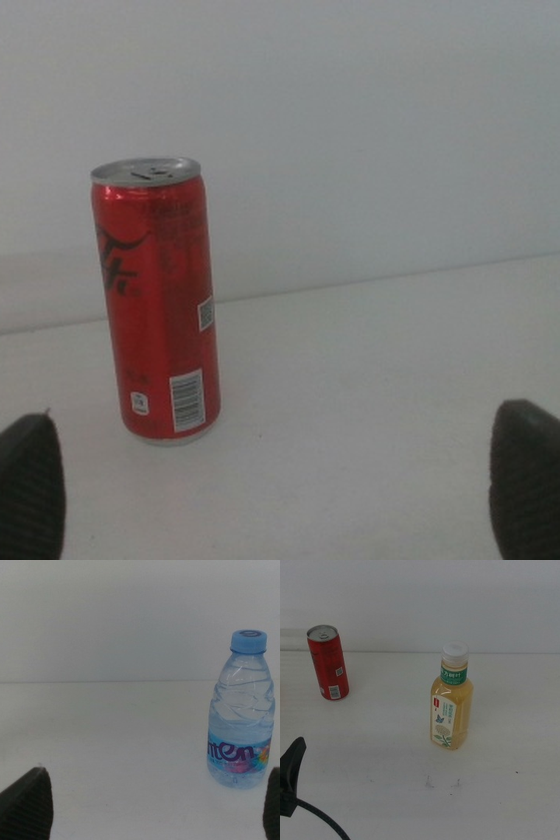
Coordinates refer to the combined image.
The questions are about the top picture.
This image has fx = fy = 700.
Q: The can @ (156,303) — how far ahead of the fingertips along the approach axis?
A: about 208 mm
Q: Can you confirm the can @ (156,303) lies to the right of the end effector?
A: no
